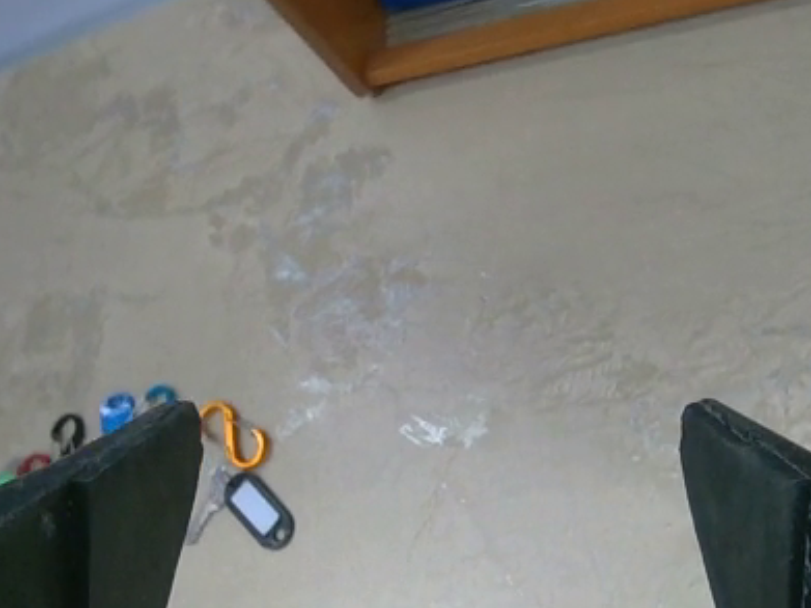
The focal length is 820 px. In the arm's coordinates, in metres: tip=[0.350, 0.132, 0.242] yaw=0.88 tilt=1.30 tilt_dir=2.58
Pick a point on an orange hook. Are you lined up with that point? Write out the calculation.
Orange hook: at (216, 405)
Going straight down, the gripper lands at: (673, 551)
Offset right in the picture ≈ -0.240 m
Offset up in the picture ≈ 0.091 m
Picture right, in the arm's axes = (cos(yaw), sin(yaw)) = (cos(0.88), sin(0.88)) = (0.637, 0.771)
Picture up, in the arm's axes = (-sin(yaw), cos(yaw)) = (-0.771, 0.637)
Move = offset right * picture right + offset up * picture up = -0.240 * (0.637, 0.771) + 0.091 * (-0.771, 0.637) = (-0.223, -0.127) m
New position = tip + move = (0.350, 0.132) + (-0.223, -0.127) = (0.127, 0.005) m
Distance to move = sqrt((-0.223)^2 + (-0.127)^2) = 0.257 m
Lined up (within 0.02 m)? 0.257 >= 0.02, so no
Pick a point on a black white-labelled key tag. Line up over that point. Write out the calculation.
Black white-labelled key tag: at (249, 496)
Going straight down, the gripper lands at: (673, 551)
Offset right in the picture ≈ -0.214 m
Offset up in the picture ≈ 0.039 m
Picture right, in the arm's axes = (cos(yaw), sin(yaw)) = (cos(0.88), sin(0.88)) = (0.637, 0.771)
Picture up, in the arm's axes = (-sin(yaw), cos(yaw)) = (-0.771, 0.637)
Move = offset right * picture right + offset up * picture up = -0.214 * (0.637, 0.771) + 0.039 * (-0.771, 0.637) = (-0.166, -0.140) m
New position = tip + move = (0.350, 0.132) + (-0.166, -0.140) = (0.184, -0.008) m
Distance to move = sqrt((-0.166)^2 + (-0.140)^2) = 0.217 m
Lined up before the move (within 0.02 m)? 0.217 >= 0.02, so no
